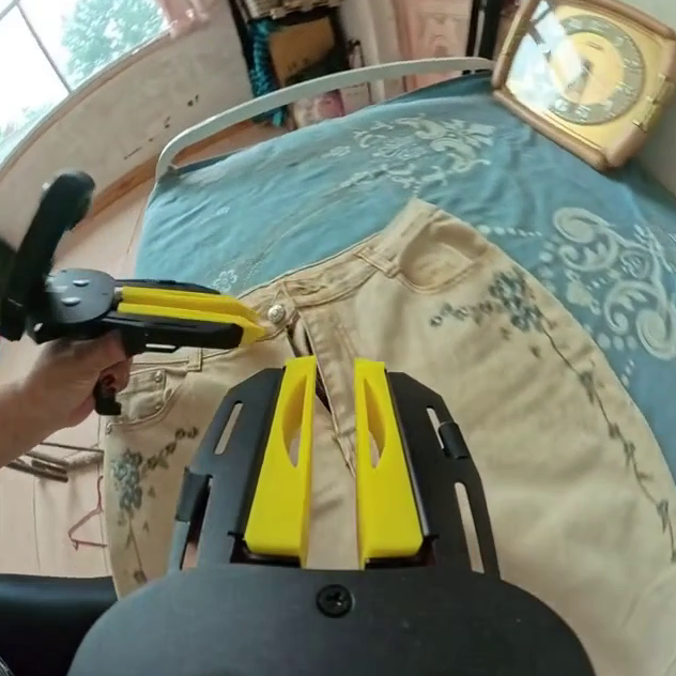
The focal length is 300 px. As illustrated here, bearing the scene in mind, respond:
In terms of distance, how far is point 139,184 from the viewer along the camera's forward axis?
105.46 inches

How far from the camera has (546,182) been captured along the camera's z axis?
0.47m

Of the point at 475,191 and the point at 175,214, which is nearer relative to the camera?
the point at 475,191

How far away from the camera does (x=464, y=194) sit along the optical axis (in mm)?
485

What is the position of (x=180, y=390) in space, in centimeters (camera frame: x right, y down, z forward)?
(-21.0, 6.6, 36.1)

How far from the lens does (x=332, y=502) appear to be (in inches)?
10.00

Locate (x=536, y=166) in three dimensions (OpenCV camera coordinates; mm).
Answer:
(414, -374, 500)

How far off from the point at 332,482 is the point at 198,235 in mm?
541

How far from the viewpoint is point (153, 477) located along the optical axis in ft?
0.99

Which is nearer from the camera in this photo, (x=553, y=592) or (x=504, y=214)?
(x=553, y=592)

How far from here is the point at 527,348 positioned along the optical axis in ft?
1.00

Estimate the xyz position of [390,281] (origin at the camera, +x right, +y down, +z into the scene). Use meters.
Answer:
(0.070, -0.076, 0.395)

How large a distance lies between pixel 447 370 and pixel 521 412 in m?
0.09

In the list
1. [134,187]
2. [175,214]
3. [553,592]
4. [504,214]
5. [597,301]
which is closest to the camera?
[553,592]

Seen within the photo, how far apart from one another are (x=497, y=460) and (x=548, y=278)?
0.908 feet

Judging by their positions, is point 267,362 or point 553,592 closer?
point 553,592

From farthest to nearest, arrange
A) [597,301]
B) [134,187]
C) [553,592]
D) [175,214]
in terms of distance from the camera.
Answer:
[134,187] > [175,214] > [597,301] > [553,592]

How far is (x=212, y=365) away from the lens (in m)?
0.37

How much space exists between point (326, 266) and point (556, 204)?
0.44m

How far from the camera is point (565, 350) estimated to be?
0.948 feet

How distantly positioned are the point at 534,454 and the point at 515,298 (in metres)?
0.18

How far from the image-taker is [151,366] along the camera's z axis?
38.9cm

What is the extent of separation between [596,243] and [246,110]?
856mm
